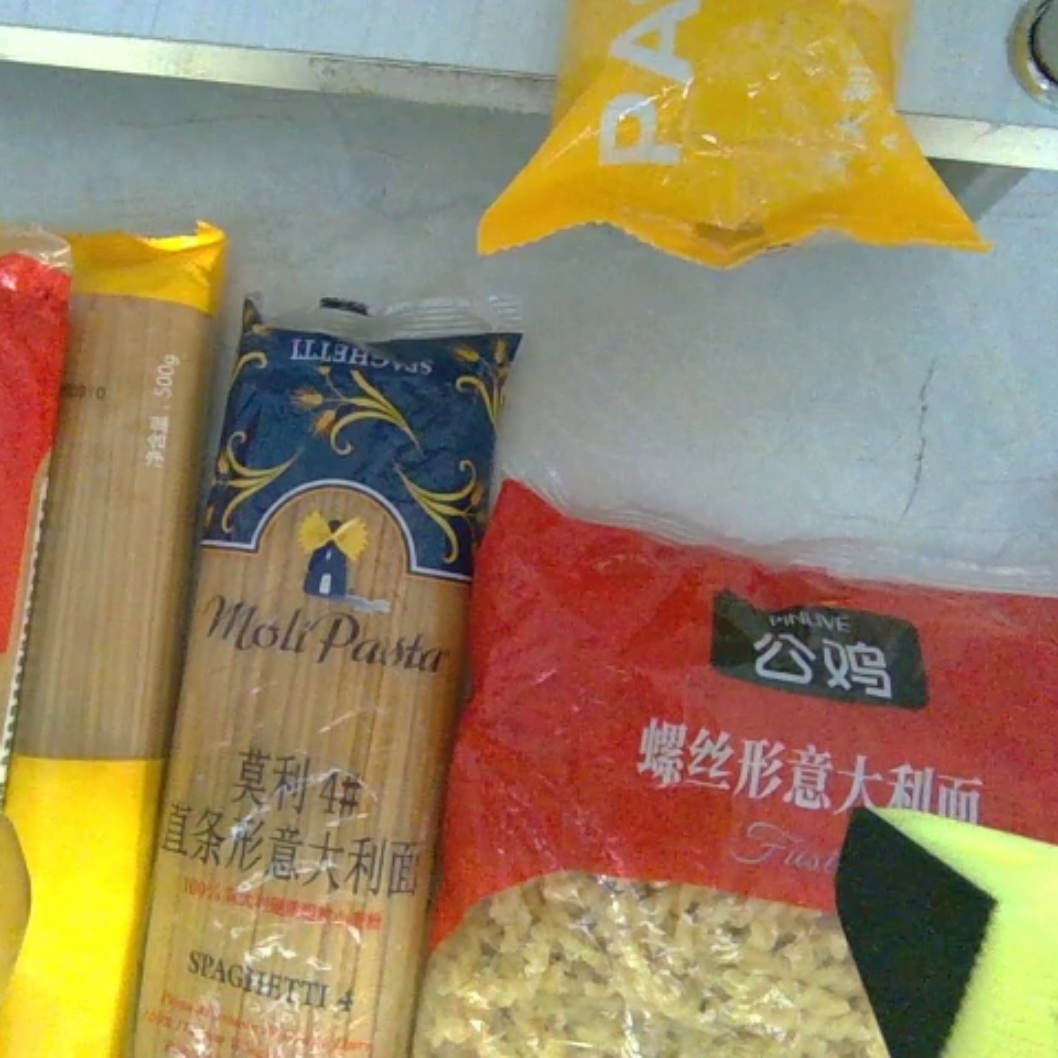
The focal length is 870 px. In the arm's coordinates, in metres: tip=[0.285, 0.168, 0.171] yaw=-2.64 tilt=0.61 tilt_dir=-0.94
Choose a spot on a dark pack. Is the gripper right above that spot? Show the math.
Dark pack: pixel (329, 728)
Where the gripper would land: (478, 746)
Gap right in the image ≈ -0.039 m
Gap up in the image ≈ 0.004 m
Image right, in the arm's axes = (cos(yaw), sin(yaw)) = (cos(-2.64), sin(-2.64)) = (-0.877, -0.481)
Image up, in the arm's axes = (-sin(yaw), cos(yaw)) = (0.481, -0.877)
Move = gap right × image right + gap up × image up = -0.039 × (-0.877, -0.481) + 0.004 × (0.481, -0.877) = (0.036, 0.015) m
Target = tip + move = (0.285, 0.168) + (0.036, 0.015) = (0.321, 0.183) m
Length of the move = √(0.036² + 0.015²) = 0.039 m
Lined up (within 0.02 m)? 0.039 ≥ 0.02, so no
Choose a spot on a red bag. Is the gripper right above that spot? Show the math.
Red bag: pixel (781, 728)
Where the gripper would land: (478, 746)
Gap right in the image ≈ 0.069 m
Gap up in the image ≈ 0.005 m
Image right, in the arm's axes = (cos(yaw), sin(yaw)) = (cos(-2.64), sin(-2.64)) = (-0.877, -0.481)
Image up, in the arm's axes = (-sin(yaw), cos(yaw)) = (0.481, -0.877)
Move = gap right × image right + gap up × image up = 0.069 × (-0.877, -0.481) + 0.005 × (0.481, -0.877) = (-0.058, -0.038) m
Target = tip + move = (0.285, 0.168) + (-0.058, -0.038) = (0.227, 0.130) m
Length of the move = √((-0.058)² + (-0.038)²) = 0.069 m
Lined up (within 0.02 m)? 0.069 ≥ 0.02, so no
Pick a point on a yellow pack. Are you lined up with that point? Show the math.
Yellow pack: pixel (726, 122)
Where the gripper would land: (478, 746)
Gap right in the image ≈ 0.052 m
Gap up in the image ≈ 0.119 m
Image right, in the arm's axes = (cos(yaw), sin(yaw)) = (cos(-2.64), sin(-2.64)) = (-0.877, -0.481)
Image up, in the arm's axes = (-sin(yaw), cos(yaw)) = (0.481, -0.877)
Move = gap right × image right + gap up × image up = 0.052 × (-0.877, -0.481) + 0.119 × (0.481, -0.877) = (0.012, -0.129) m
Target = tip + move = (0.285, 0.168) + (0.012, -0.129) = (0.297, 0.039) m
Length of the move = √(0.012² + (-0.129)²) = 0.130 m
Lined up (within 0.02 m)? 0.130 ≥ 0.02, so no
